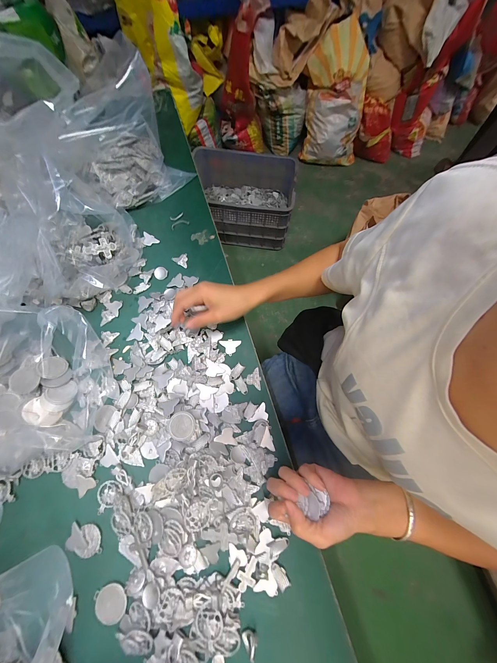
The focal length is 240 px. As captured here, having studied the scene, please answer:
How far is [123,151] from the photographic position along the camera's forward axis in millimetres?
482

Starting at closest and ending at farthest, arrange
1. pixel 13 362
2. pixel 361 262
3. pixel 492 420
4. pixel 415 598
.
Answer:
pixel 492 420 → pixel 361 262 → pixel 13 362 → pixel 415 598

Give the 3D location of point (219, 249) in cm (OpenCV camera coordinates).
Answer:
(-5.7, -16.2, 46.5)

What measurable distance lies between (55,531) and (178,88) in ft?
5.837

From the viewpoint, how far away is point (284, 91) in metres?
1.346

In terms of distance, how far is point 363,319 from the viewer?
258 mm

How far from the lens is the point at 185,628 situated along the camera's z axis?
0.295 m

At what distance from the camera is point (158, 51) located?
108.9 cm

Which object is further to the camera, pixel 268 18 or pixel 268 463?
pixel 268 18

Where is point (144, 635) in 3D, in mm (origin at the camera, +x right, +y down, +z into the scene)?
(-125, 367, 284)

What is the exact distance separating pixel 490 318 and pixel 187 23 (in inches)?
74.06

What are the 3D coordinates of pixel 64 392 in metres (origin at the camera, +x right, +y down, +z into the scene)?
(-0.284, 0.094, 0.365)

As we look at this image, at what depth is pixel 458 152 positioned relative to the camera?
1.472m

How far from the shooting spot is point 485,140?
478 mm

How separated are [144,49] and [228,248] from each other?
929 millimetres

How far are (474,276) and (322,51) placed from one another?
1869 mm

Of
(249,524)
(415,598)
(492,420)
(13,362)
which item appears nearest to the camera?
(492,420)

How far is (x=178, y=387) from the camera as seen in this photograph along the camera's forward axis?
1.242 feet

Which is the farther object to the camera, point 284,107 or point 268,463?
point 284,107

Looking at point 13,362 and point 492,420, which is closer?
point 492,420

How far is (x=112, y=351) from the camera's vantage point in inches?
15.82

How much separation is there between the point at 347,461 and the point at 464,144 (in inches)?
82.21

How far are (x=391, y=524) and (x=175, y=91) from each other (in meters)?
1.813
